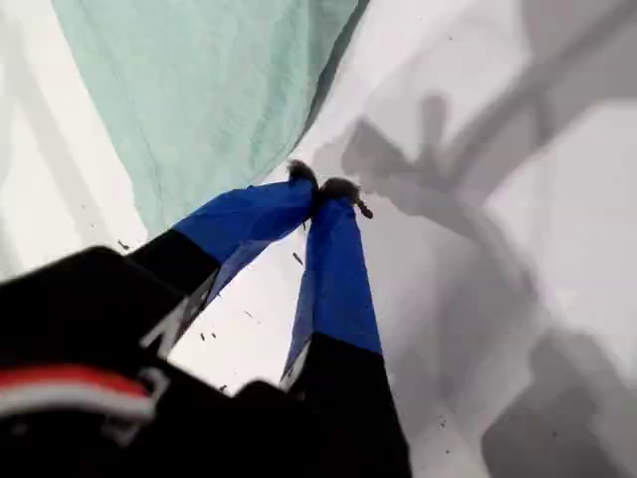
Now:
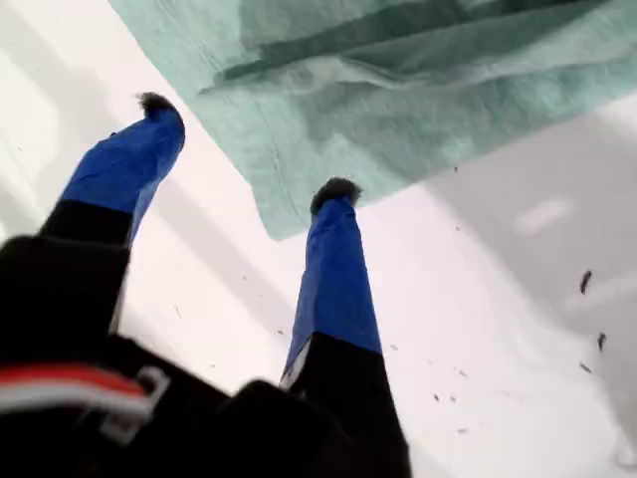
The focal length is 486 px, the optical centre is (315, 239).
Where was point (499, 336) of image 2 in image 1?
[260, 281]
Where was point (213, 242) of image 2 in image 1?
[67, 182]
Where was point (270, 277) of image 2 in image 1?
[103, 221]
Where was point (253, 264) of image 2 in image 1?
[92, 206]
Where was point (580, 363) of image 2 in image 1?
hidden
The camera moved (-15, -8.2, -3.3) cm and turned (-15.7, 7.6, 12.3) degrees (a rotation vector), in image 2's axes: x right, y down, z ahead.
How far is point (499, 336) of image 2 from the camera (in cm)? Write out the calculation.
In image 1: (260, 281)
Lens distortion: small
With the camera's turn undone = (260, 281) rotated by (15.7, -7.6, -12.3) degrees = (189, 165)
Shift in x = 189 - 499 = -310 px
Pixels from centre = 189 - 315 = -126 px
Depth = (focal length * move right - pixels from centre * move ahead) / shift = (486 * (-15) - (-126) * (-3.3)) / (-310) = (-7290 - 415.8) / (-310) = -7705.8 / (-310) = 24.9 cm
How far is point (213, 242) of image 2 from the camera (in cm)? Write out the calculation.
In image 1: (67, 182)
Lens distortion: small
With the camera's turn undone = (67, 182) rotated by (15.7, -7.6, -12.3) degrees = (-62, 101)
Shift in x = -62 - 213 = -275 px
Pixels from centre = -62 - 315 = -377 px
Depth = (focal length * move right - pixels from centre * move ahead) / shift = (486 * (-15) - (-377) * (-3.3)) / (-275) = (-7290 - 1244.1) / (-275) = -8534.1 / (-275) = 31.0 cm
